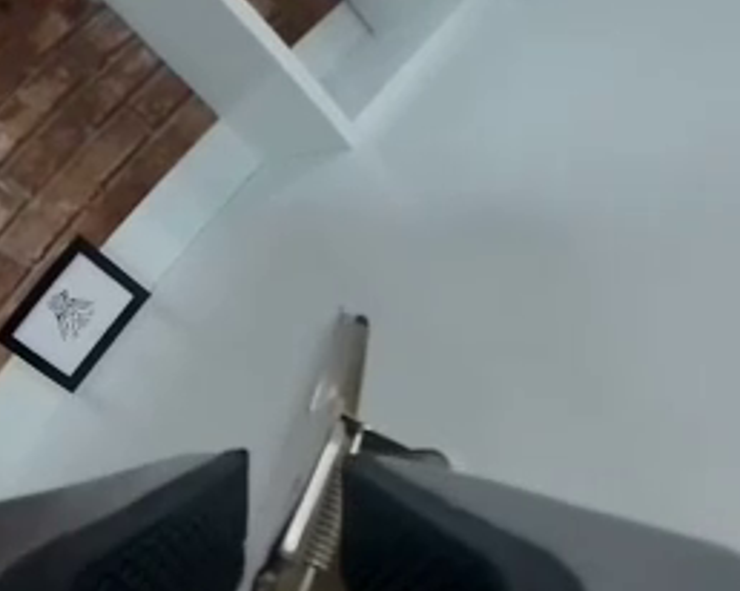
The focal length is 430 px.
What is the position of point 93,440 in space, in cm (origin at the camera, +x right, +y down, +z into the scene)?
(-23.7, 13.5, 32.7)

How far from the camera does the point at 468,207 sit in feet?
0.714

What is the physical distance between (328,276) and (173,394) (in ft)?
0.471

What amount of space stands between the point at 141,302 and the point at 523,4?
1.702 ft

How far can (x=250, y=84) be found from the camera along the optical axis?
14.37 inches

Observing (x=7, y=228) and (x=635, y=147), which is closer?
(x=635, y=147)

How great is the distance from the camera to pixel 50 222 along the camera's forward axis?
1.526 feet

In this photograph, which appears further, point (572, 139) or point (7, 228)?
point (7, 228)

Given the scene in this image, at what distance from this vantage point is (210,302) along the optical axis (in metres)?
0.351

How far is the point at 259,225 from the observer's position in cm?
39.4

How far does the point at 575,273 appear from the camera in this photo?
15.5 centimetres

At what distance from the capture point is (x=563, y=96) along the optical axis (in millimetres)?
222

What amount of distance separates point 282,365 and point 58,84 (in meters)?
0.512

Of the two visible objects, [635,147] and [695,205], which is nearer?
[695,205]

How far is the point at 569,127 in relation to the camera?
204mm

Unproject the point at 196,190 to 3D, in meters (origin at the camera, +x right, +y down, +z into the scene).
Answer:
(-0.216, -0.129, 0.498)

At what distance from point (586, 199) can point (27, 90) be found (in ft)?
2.034
